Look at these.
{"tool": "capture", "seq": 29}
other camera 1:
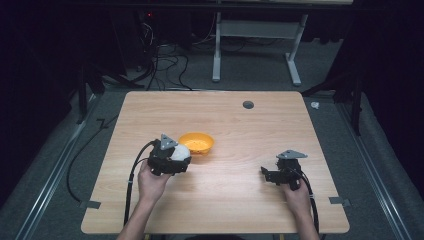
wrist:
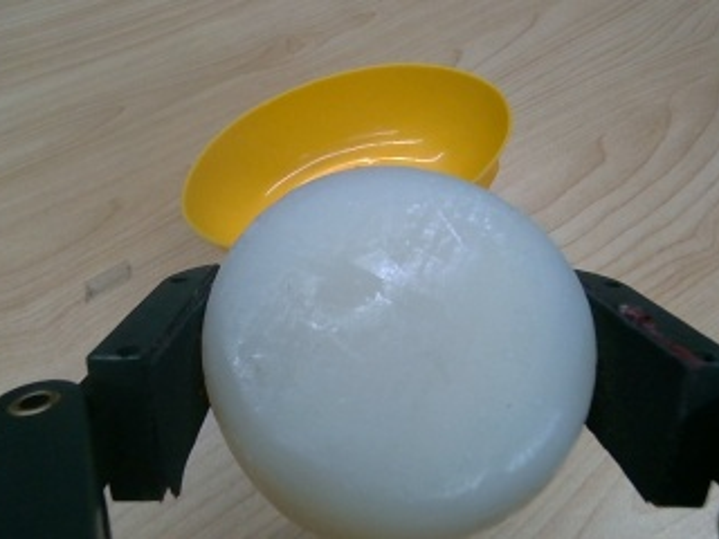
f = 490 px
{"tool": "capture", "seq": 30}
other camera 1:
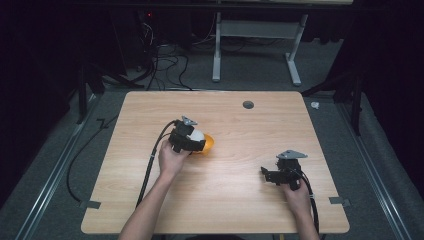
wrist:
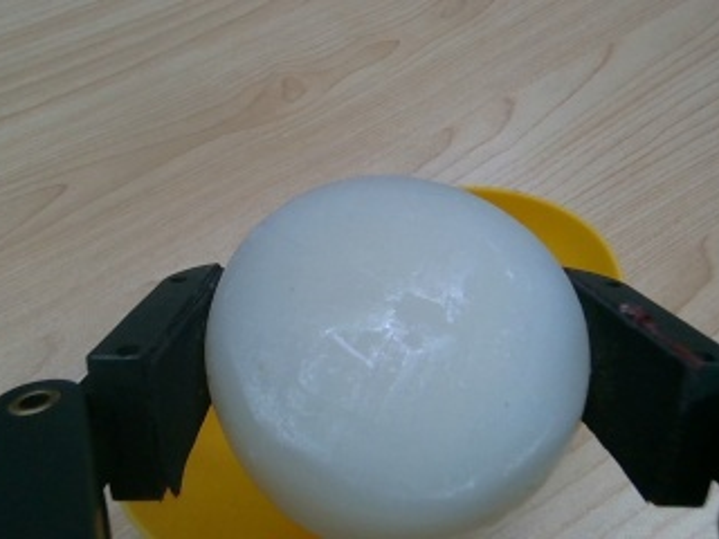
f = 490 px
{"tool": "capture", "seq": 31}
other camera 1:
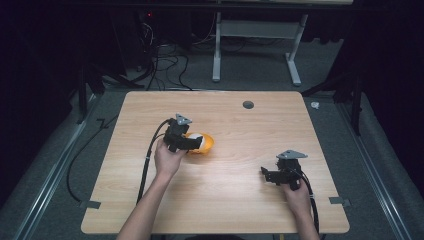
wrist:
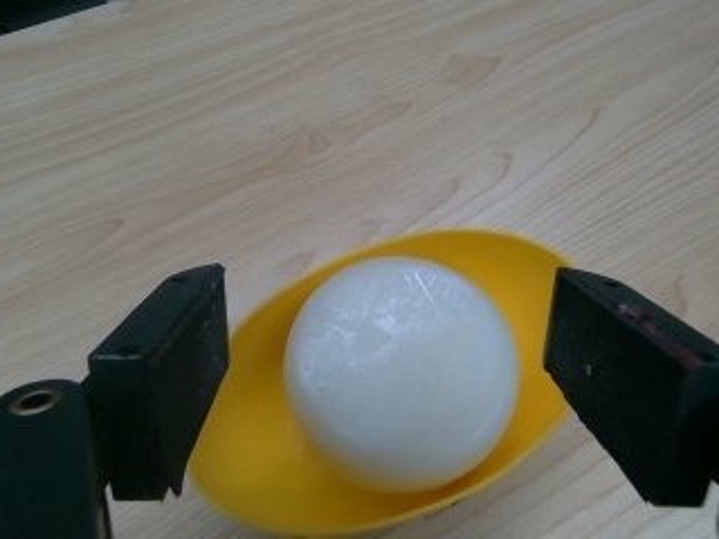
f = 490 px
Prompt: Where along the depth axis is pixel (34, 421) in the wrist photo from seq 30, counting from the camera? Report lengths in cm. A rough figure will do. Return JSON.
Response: {"result_cm": 6}

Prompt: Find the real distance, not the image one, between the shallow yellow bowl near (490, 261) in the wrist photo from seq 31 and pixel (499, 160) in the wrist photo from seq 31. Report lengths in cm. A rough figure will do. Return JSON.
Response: {"result_cm": 11}

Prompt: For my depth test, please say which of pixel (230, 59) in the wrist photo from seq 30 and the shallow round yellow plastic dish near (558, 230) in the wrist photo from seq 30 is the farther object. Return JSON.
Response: {"result": "pixel (230, 59) in the wrist photo from seq 30"}

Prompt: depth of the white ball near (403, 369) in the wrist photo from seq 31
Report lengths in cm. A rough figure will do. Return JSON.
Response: {"result_cm": 13}

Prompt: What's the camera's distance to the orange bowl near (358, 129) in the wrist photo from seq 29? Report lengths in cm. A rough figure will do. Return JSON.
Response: {"result_cm": 20}

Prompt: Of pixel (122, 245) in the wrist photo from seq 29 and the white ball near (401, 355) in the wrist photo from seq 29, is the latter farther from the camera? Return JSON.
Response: {"result": false}

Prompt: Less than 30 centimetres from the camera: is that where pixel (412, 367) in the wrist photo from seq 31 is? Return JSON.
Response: {"result": true}

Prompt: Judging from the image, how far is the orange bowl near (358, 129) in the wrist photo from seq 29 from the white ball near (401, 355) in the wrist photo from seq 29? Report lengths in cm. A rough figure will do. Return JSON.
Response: {"result_cm": 15}

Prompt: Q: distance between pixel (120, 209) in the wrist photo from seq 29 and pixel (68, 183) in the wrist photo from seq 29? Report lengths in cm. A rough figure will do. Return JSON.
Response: {"result_cm": 3}

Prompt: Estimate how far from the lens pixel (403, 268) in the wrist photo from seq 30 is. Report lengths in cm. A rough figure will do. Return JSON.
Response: {"result_cm": 8}

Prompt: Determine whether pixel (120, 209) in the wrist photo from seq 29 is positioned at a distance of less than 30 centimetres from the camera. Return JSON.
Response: {"result": true}

